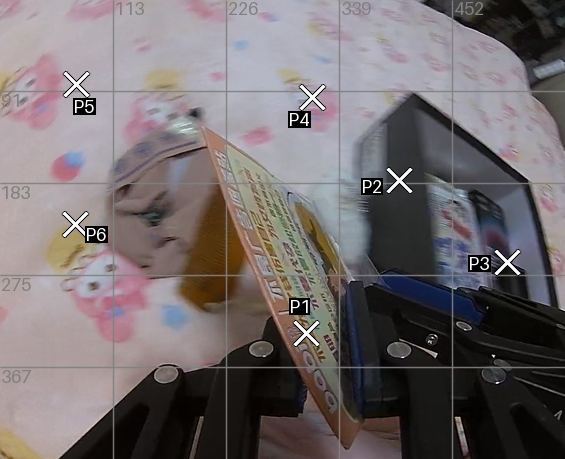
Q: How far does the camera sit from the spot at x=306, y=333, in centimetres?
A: 8.3cm.
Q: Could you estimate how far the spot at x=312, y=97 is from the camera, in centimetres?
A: 37.8cm.
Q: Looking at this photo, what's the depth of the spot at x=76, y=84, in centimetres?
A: 24.0cm.
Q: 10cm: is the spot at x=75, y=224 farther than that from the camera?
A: Yep.
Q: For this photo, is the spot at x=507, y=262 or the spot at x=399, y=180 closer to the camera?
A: The spot at x=399, y=180.
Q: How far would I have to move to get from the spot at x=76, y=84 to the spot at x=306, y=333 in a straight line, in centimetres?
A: 31.7cm.
